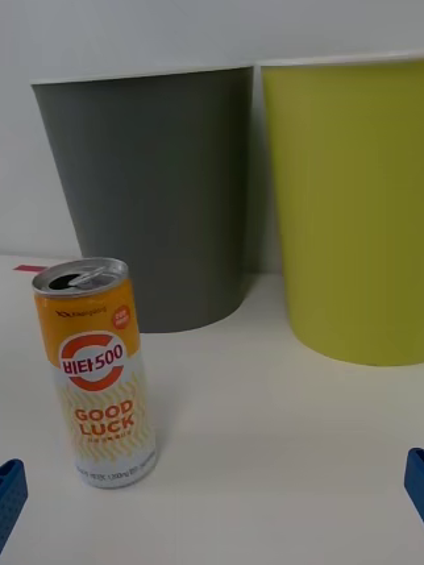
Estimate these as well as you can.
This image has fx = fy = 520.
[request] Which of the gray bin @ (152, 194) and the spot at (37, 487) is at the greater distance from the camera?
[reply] the gray bin @ (152, 194)
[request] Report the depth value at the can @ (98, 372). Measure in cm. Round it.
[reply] approximately 27 centimeters
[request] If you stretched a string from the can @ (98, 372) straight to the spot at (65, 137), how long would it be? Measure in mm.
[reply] approximately 234 millimeters
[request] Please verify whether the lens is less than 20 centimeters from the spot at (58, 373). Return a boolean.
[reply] false
